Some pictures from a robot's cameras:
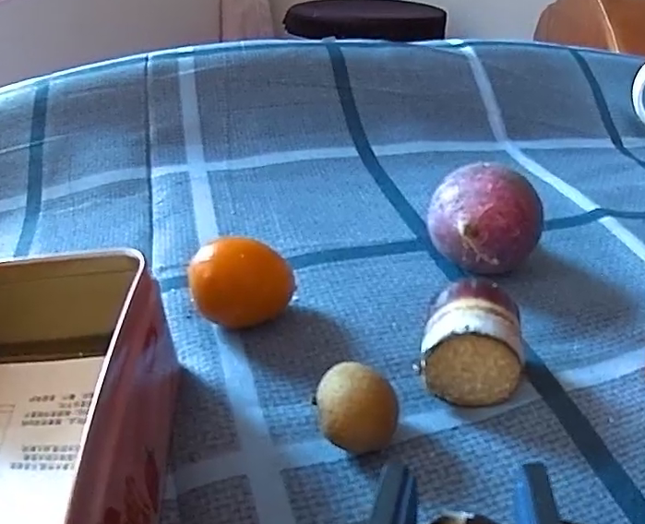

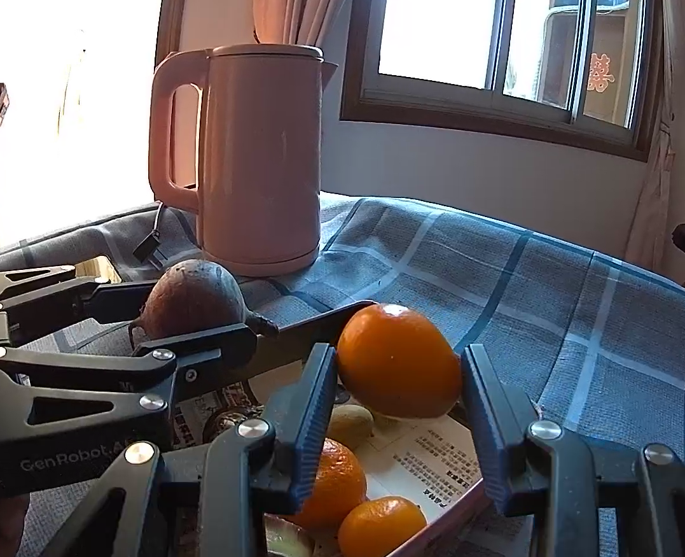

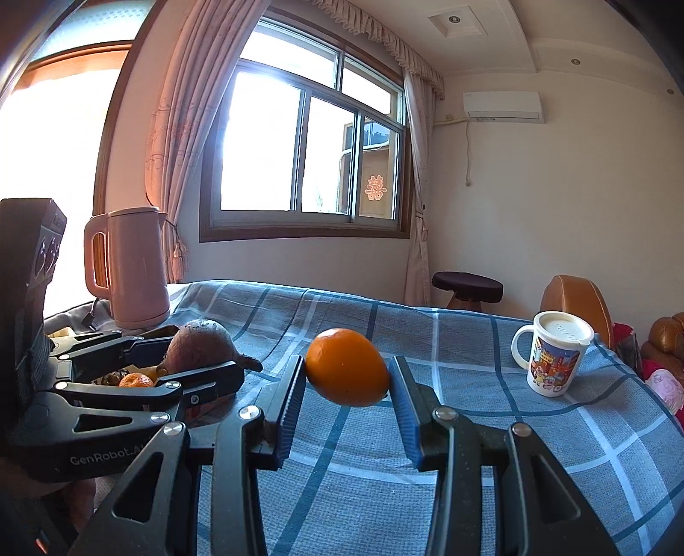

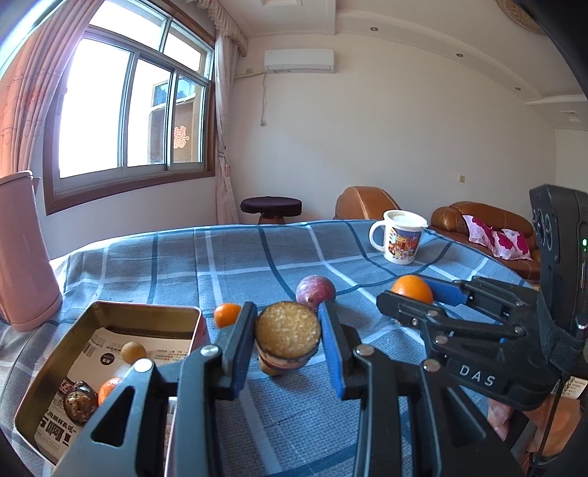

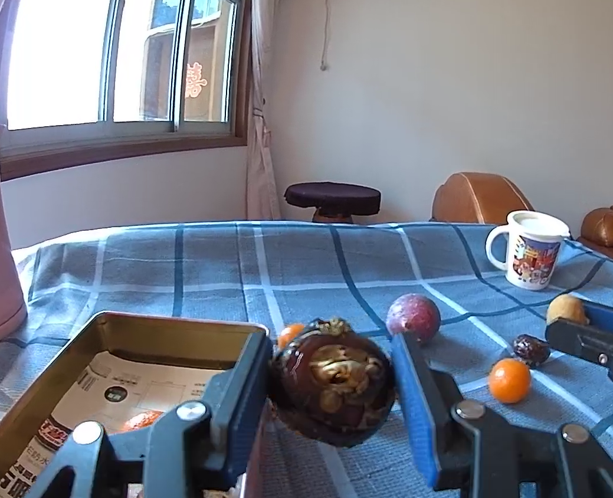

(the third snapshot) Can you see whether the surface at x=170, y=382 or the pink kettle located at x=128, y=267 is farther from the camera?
the pink kettle located at x=128, y=267
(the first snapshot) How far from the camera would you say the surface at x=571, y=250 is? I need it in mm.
roughly 270 millimetres
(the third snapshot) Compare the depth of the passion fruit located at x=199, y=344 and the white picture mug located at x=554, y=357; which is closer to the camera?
the passion fruit
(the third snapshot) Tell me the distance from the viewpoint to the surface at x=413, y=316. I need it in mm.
roughly 425 millimetres
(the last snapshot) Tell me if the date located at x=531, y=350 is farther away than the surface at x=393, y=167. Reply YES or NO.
NO
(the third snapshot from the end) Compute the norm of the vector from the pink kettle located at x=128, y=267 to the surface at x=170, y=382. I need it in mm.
roughly 440 millimetres
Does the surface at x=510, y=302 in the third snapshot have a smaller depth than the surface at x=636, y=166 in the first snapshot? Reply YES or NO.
NO
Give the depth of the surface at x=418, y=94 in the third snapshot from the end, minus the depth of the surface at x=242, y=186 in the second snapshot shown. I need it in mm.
1464 millimetres
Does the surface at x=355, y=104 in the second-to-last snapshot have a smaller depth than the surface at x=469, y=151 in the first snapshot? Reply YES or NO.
NO
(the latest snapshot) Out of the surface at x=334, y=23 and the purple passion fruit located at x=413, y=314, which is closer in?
the purple passion fruit located at x=413, y=314
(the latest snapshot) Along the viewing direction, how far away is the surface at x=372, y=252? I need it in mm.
roughly 495 millimetres
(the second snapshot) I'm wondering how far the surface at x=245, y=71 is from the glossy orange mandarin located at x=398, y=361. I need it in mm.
roughly 320 millimetres
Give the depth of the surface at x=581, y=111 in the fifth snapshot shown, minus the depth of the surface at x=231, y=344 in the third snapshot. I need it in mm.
1806 millimetres
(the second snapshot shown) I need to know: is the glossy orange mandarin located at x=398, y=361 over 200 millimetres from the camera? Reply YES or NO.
NO
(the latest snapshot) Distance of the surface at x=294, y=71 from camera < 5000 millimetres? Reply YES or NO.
YES
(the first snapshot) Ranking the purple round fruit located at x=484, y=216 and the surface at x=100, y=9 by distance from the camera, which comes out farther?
the surface at x=100, y=9
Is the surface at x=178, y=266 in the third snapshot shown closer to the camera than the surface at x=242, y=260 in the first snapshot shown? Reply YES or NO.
NO
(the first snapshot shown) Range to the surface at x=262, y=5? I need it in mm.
roughly 2275 millimetres
